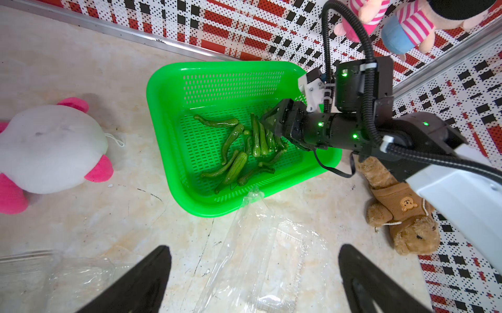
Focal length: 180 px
With respect to the gripper, is the green basket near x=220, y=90 located on the left or on the right? Reply in plain English.
Answer: Hmm, left.
What's the sideways correction so the jaws line up with the pepper near x=232, y=122? No need to be exact. Reply in plain English.
Answer: Roughly 5 centimetres left.
For this image, determine the depth of the green basket. No need to be exact. Reply in plain English.
Answer: The green basket sits about 40 centimetres away.
From the gripper's perspective, how far above or below its aim is the green basket? No need to be exact. Reply in plain English.
Answer: A correction of 3 centimetres up.
Does the TCP fall short of the pepper near x=232, y=122 after 60 centimetres along its heading?
Answer: nope
